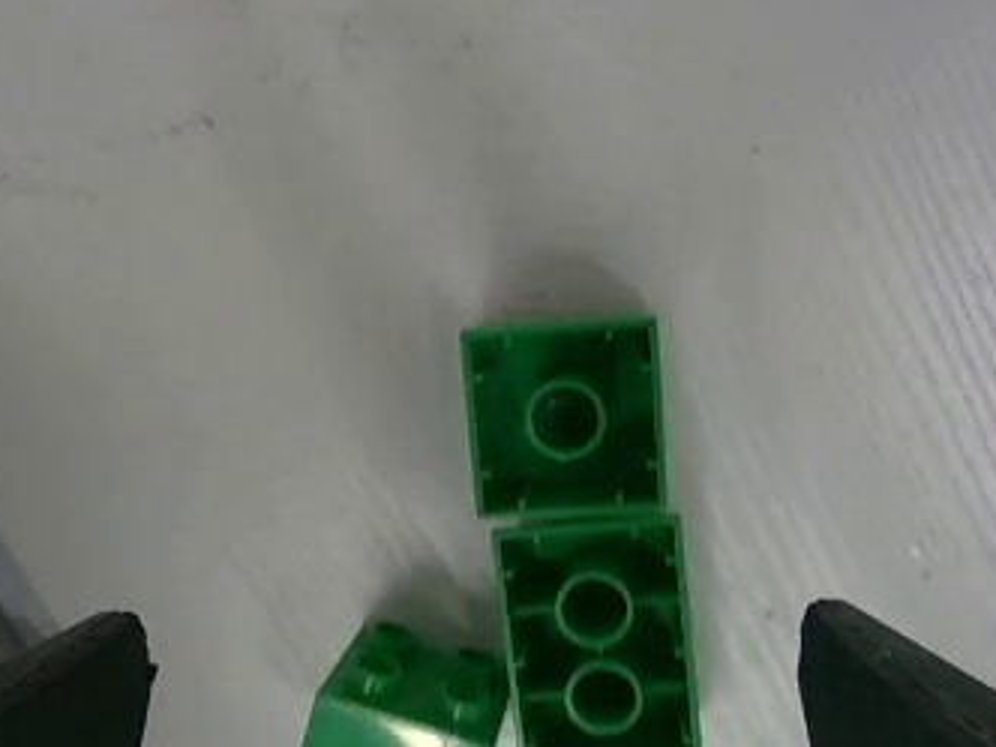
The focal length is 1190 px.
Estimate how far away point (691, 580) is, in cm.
21.9
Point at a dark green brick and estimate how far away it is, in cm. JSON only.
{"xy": [562, 394], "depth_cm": 19.3}
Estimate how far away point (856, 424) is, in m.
0.21
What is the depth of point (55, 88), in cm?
21.0
